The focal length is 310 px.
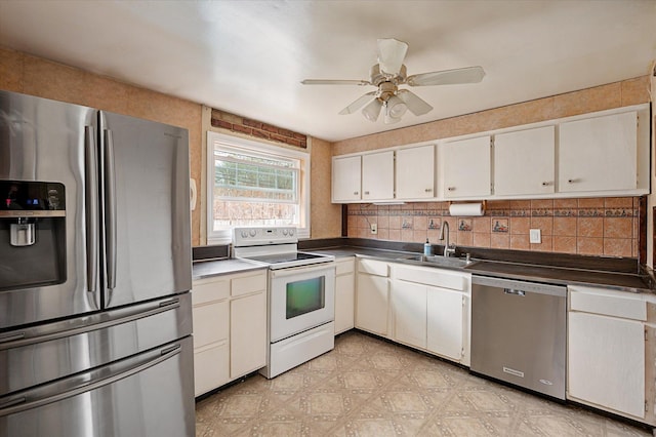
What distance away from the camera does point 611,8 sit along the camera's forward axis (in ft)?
4.73

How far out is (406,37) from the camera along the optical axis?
5.52 ft

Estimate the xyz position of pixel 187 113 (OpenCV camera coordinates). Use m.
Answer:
(-1.23, -0.91, 2.65)

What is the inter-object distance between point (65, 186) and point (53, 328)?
1.97 feet

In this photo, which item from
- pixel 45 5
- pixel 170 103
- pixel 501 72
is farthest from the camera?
pixel 170 103

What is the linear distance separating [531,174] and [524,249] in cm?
70

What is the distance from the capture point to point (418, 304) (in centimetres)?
282

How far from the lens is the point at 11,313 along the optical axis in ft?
3.92

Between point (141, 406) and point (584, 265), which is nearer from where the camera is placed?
point (141, 406)

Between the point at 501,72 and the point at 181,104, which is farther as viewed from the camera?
the point at 181,104

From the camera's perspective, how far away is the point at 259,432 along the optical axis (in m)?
1.87

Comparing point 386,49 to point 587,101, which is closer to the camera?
point 386,49

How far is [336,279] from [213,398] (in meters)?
1.46

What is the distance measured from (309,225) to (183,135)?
2.17 meters

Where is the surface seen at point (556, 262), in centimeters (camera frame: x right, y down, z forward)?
(192, 37, 256)

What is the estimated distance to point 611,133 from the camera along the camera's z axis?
217 cm

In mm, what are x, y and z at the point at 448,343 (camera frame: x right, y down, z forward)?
(1039, 1075, 2633)

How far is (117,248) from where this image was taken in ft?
4.76

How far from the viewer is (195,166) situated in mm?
2719

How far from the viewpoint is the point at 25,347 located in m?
1.22

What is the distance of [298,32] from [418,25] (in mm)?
626

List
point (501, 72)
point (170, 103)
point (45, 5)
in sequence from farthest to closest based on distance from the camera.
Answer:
point (170, 103), point (501, 72), point (45, 5)

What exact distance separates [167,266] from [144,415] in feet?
2.45
